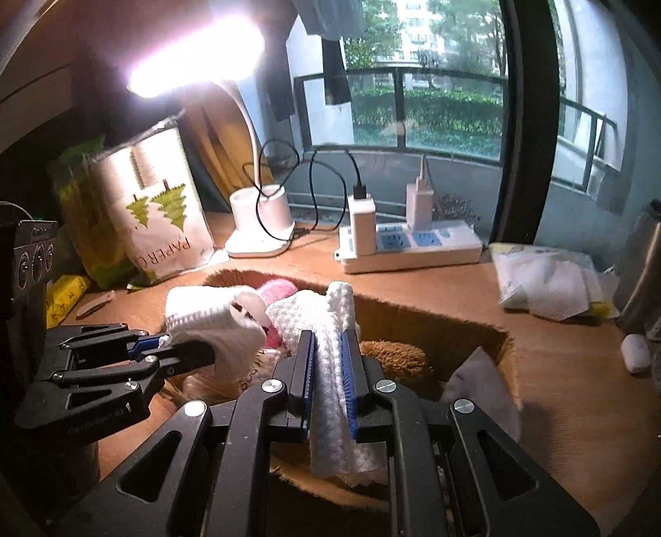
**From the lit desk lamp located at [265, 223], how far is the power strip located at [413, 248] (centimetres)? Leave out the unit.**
21.3

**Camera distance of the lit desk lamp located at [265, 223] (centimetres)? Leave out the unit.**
36.5

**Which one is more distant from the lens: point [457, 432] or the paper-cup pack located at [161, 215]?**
paper-cup pack located at [161, 215]

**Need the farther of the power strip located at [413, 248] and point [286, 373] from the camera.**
power strip located at [413, 248]

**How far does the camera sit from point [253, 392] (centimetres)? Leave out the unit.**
7.5

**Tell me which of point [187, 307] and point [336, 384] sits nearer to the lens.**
point [336, 384]

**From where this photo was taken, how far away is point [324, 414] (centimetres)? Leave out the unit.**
9.0

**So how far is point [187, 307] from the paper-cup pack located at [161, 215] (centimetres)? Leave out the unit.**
22.9

